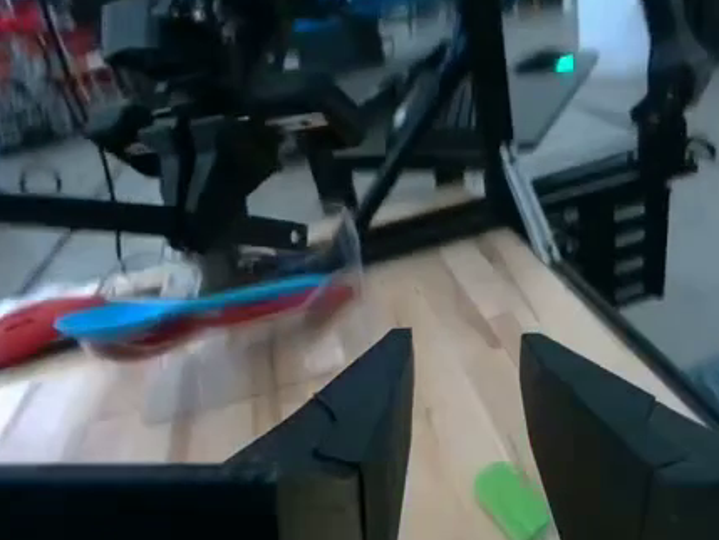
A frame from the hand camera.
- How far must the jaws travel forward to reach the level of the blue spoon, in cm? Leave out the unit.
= 29.8
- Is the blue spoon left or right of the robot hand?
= left
